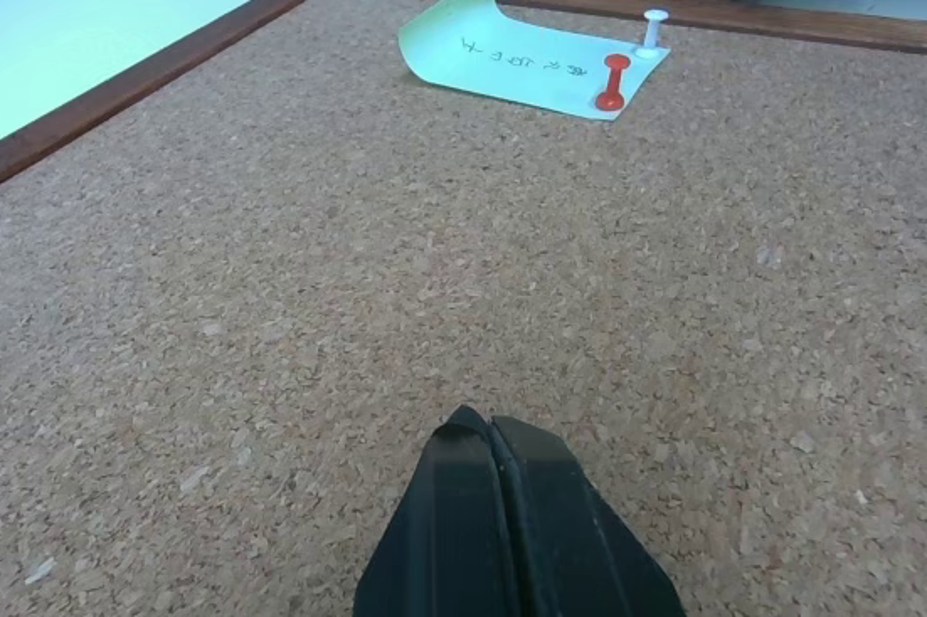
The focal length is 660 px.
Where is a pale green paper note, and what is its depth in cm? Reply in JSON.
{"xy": [527, 68], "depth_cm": 19.8}
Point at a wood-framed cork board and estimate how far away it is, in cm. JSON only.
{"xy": [229, 362], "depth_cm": 12.8}
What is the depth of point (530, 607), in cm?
6.2
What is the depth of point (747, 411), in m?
0.110
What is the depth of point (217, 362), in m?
0.128
